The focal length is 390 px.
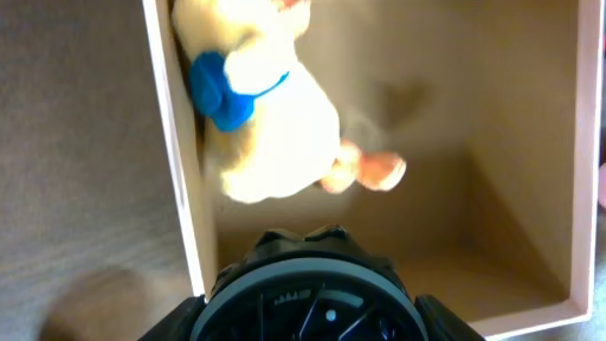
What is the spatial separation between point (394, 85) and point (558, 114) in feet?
0.328

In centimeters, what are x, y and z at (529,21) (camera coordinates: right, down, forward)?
(12.1, -8.0, 20.3)

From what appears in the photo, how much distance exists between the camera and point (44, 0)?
223 mm

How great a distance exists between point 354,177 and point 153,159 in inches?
4.94

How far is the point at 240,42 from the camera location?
0.162 meters

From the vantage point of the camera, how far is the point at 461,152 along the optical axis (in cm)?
27.1

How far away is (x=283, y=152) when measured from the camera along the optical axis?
19.0cm

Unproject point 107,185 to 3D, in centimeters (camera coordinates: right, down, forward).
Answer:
(-12.1, 0.9, 24.1)

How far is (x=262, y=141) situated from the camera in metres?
0.188

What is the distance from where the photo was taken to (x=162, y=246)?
0.251 m

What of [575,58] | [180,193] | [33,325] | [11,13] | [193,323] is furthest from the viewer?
[33,325]

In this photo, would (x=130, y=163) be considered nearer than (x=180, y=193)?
No

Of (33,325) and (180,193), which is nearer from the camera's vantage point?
(180,193)

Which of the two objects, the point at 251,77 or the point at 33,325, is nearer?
the point at 251,77

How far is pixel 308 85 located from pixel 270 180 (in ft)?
0.170

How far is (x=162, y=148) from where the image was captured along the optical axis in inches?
9.55

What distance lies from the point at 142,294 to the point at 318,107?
171 millimetres

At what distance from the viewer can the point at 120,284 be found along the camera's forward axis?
0.251m

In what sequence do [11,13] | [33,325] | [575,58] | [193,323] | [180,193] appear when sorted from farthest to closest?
[33,325]
[11,13]
[575,58]
[180,193]
[193,323]

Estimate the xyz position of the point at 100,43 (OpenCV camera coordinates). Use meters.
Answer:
(-0.119, -0.075, 0.230)

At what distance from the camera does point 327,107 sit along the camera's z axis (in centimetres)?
20.1

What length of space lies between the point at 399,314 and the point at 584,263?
6.31 inches

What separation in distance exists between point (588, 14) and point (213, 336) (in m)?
0.198
